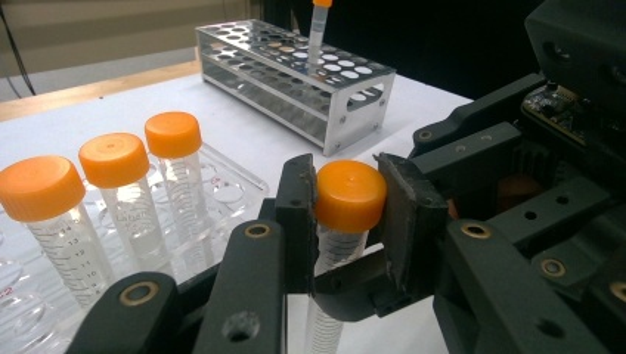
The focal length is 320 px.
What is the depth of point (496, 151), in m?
0.12
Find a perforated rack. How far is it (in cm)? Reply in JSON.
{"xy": [325, 98], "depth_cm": 32.0}
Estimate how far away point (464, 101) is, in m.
0.48
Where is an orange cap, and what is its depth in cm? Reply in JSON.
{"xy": [42, 188], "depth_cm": 9.5}
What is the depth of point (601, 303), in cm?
6.3
